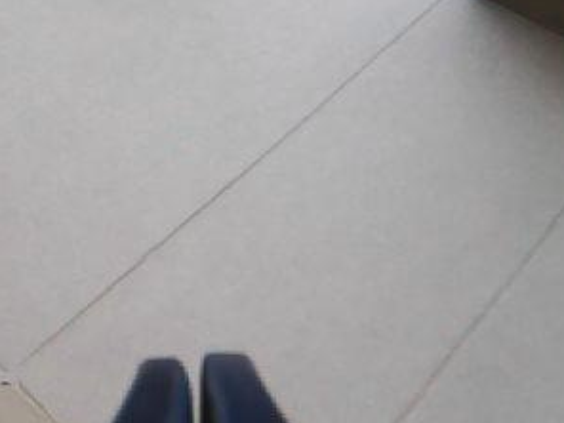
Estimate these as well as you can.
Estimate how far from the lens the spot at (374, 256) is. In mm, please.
333 millimeters.
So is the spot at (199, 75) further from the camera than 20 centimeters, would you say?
Yes.
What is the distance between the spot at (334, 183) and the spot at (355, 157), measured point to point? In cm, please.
1.6 centimeters.
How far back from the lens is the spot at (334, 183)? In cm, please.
35.1 centimeters.
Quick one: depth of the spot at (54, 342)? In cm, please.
29.7 centimeters.
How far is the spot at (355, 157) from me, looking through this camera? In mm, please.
360 millimeters.
